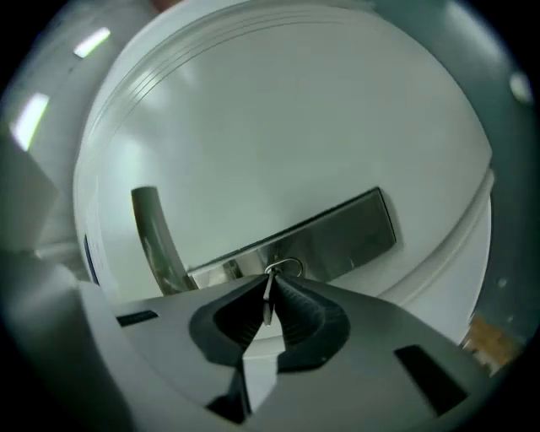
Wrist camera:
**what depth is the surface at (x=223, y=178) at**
Roughly 136 millimeters.

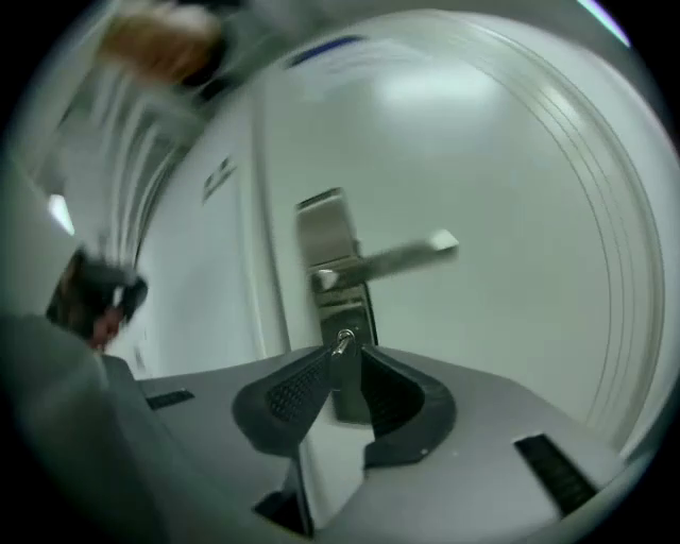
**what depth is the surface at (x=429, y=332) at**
Roughly 163 millimeters.

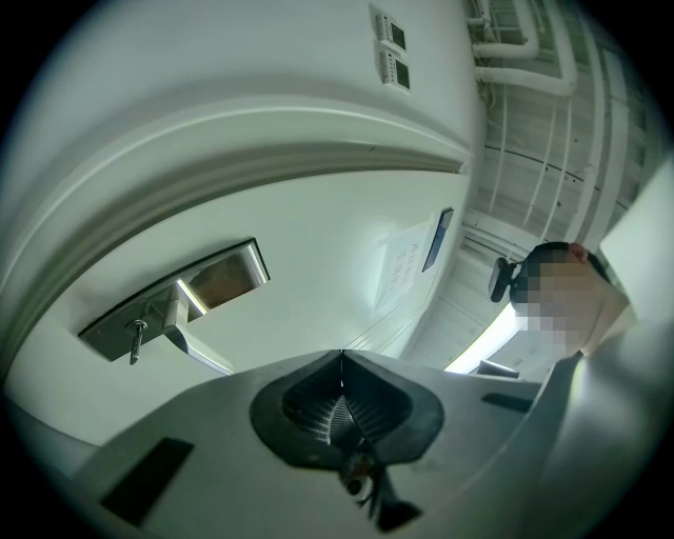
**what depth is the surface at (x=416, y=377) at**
Roughly 63 millimeters.

